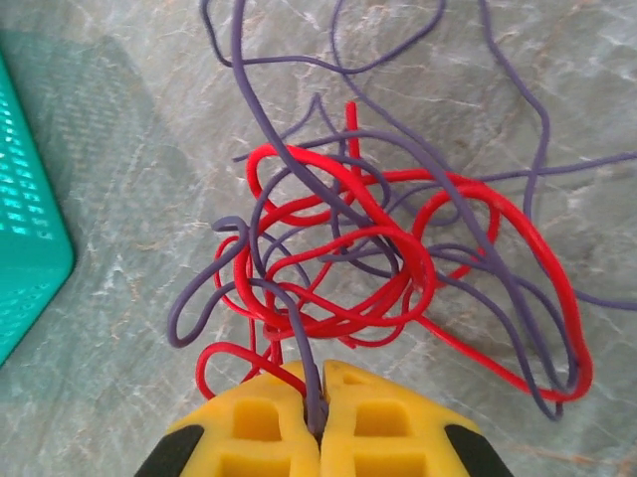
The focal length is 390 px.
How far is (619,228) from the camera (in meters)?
0.111

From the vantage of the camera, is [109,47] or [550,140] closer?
[550,140]

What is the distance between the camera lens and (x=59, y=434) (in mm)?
247

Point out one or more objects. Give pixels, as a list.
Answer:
- red cable (427, 271)

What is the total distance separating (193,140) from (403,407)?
0.577 feet

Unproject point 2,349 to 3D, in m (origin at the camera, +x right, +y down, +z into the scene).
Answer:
(-0.221, 0.079, 0.266)

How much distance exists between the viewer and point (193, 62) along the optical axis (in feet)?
0.680

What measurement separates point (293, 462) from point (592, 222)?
0.357 ft

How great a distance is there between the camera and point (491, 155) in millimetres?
130

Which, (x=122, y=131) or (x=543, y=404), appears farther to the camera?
(x=122, y=131)

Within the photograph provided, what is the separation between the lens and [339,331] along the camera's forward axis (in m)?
0.097

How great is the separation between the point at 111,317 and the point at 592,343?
0.234m

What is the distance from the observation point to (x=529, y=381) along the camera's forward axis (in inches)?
4.64

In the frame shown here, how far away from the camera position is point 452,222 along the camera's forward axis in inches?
5.27

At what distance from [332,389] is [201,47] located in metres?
0.195

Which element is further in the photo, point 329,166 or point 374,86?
point 374,86

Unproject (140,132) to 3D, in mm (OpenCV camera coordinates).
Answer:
(-106, -60, 226)

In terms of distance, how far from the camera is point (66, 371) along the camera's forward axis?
0.248 m
